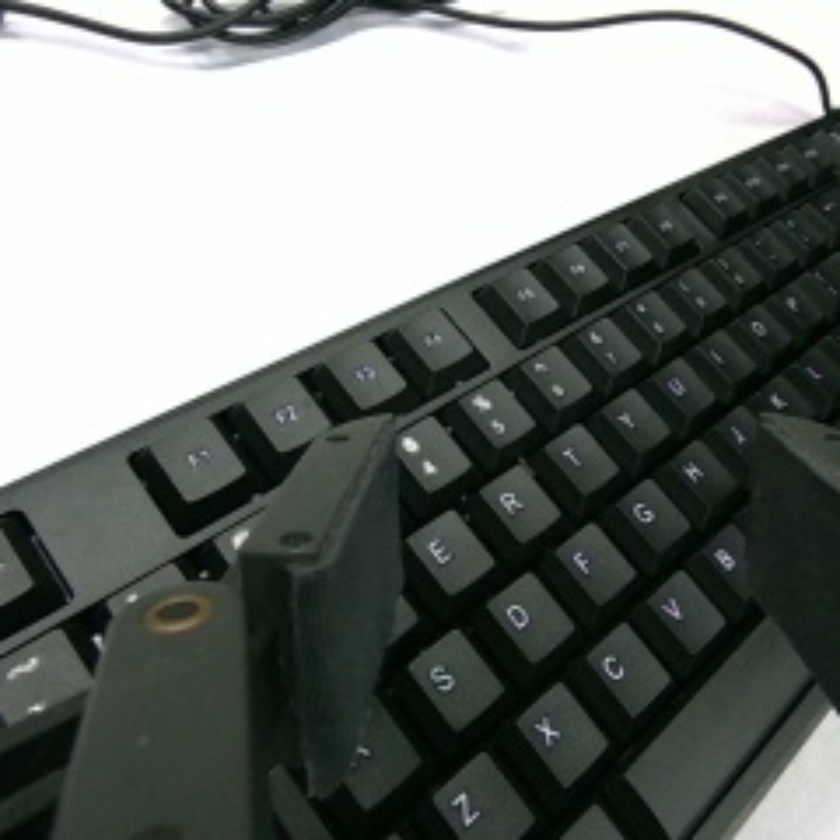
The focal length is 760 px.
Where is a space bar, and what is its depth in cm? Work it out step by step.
Position in the image: (670, 785)
Edges: (680, 710), (743, 767)
Size in pixels = sqrt((743 - 680)^2 + (767 - 710)^2) = 85 px
Real size: about 1.6 cm
Distance = focal length * real size / size in pixels = 760 * 1.6 / 85 = 14.3 cm
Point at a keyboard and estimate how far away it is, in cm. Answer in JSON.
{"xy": [600, 705], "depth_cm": 14.1}
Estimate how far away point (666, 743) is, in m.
0.14
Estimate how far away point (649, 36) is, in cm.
32.0
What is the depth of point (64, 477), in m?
0.13
